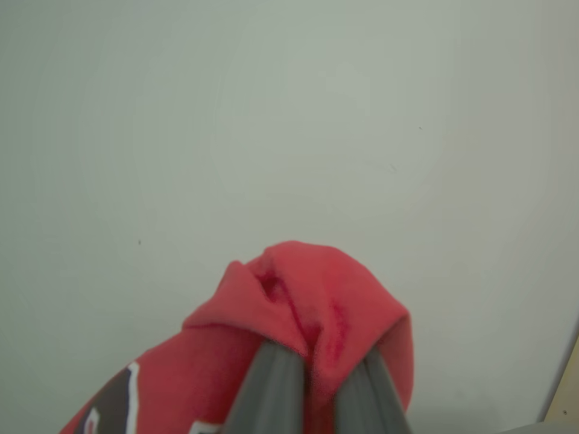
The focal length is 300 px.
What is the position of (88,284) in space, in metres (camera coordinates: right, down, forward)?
(-0.332, 0.114, 0.513)

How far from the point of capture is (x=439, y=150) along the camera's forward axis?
55.4 centimetres

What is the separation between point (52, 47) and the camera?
46.5 cm

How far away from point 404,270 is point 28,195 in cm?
66.0

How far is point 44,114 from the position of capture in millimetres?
474

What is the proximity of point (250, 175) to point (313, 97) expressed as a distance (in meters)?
0.169

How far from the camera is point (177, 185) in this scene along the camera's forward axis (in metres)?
0.520

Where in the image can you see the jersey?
(302, 283)

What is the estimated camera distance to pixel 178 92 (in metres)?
0.502

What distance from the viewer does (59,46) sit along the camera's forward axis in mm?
466

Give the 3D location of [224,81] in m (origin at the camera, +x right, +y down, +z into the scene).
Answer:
(-0.103, -0.217, 0.503)

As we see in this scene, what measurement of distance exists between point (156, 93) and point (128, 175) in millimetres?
137

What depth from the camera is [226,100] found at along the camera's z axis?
0.508 m

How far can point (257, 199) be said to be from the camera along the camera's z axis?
0.534m

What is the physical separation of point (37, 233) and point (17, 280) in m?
0.084
